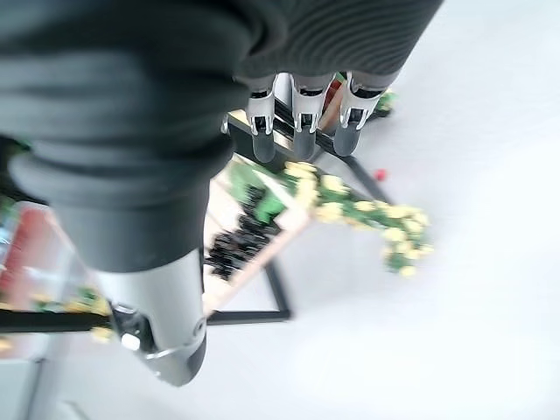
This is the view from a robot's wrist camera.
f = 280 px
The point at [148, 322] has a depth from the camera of 9.3 centimetres.
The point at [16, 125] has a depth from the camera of 5.0 centimetres.
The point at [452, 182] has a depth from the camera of 74.5 centimetres.
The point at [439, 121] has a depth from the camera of 80.6 centimetres.
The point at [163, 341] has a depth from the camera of 10.1 centimetres.
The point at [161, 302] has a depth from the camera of 8.8 centimetres.
